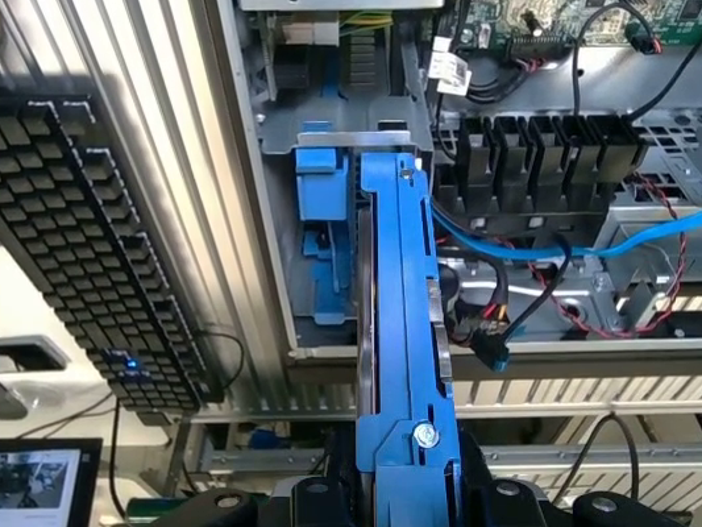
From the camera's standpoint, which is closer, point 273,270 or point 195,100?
point 273,270

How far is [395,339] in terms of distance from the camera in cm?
15.1

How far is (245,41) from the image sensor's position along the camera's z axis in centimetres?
17.5

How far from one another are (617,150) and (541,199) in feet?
0.16

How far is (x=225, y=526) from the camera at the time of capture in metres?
0.10

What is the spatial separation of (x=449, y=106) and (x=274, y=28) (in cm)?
18.7

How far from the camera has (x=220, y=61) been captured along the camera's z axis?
166mm

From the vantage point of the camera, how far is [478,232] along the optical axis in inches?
11.72

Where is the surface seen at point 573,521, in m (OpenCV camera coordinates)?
(0.047, 0.054, 0.109)

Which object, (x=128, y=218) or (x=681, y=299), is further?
(x=128, y=218)

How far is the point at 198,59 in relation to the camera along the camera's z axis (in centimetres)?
34.6

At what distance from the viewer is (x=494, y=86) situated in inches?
12.59

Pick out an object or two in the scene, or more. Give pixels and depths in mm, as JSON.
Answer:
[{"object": "keyboard", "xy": [70, 244], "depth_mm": 436}, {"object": "disk", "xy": [402, 307], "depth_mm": 159}]

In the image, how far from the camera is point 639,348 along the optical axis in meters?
0.29

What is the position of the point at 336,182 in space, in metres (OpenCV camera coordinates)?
(-0.006, -0.035, 0.220)

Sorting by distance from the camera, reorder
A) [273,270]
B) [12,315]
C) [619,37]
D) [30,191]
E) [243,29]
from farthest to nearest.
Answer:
[12,315] > [30,191] > [619,37] > [273,270] > [243,29]

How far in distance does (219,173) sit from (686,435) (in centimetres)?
99.2

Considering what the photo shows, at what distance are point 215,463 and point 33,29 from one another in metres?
0.79
